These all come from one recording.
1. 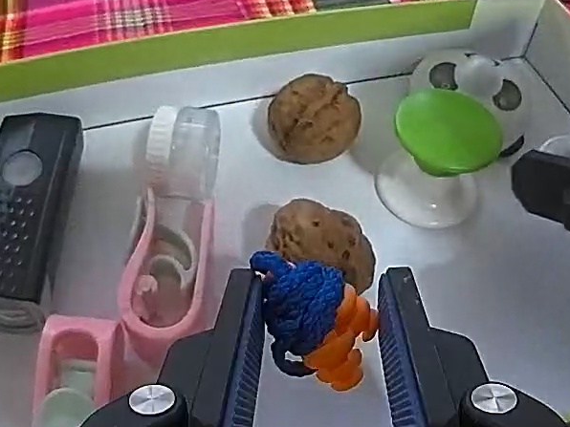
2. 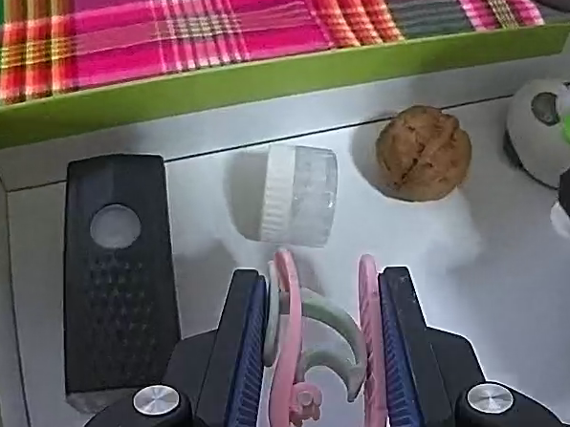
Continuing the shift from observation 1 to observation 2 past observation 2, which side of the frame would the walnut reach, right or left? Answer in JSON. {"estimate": "right"}
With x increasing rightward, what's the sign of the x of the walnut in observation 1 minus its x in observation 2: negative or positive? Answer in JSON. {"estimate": "negative"}
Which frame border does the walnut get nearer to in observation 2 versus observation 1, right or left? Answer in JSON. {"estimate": "right"}
